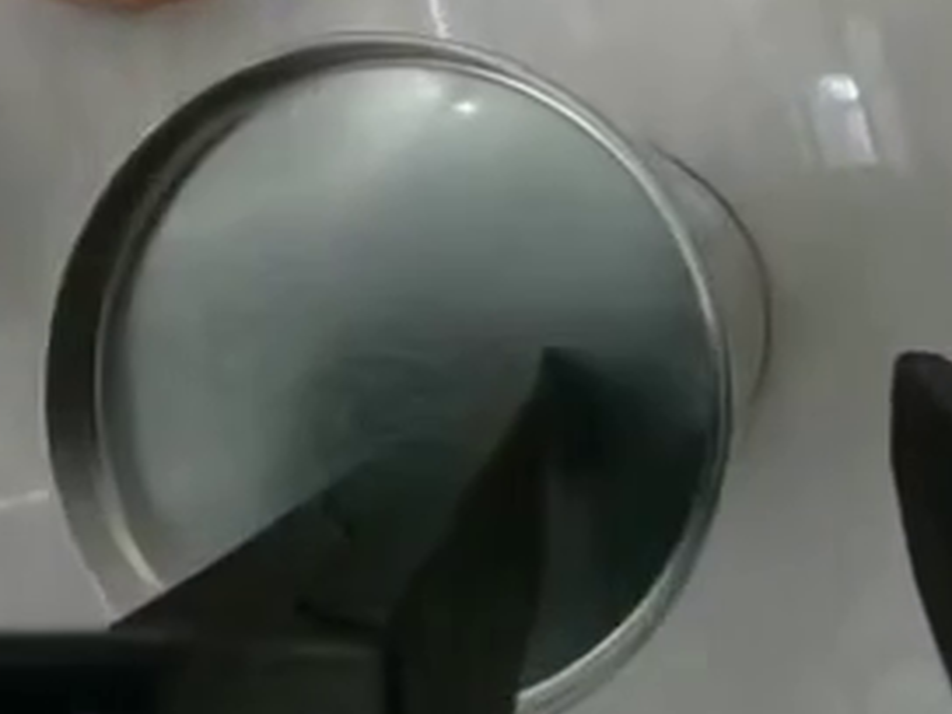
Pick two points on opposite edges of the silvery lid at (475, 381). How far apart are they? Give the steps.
Actual size ≈ 6.6 cm
Edge pixels: (69, 268), (730, 452)
Size in the image = √((730 - 69)² + (452 - 268)²) = 686 px
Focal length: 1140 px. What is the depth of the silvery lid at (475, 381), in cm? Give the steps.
Distance = focal length · actual size / size in the image = 1140 · 6.6 / 686 = 11.0 cm
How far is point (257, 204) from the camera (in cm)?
10.7
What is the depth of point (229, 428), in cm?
10.8
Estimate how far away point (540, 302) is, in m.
0.10
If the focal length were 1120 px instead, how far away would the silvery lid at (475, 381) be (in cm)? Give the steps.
Distance = focal length · actual size / size in the image = 1120 · 6.6 / 686 = 10.8 cm
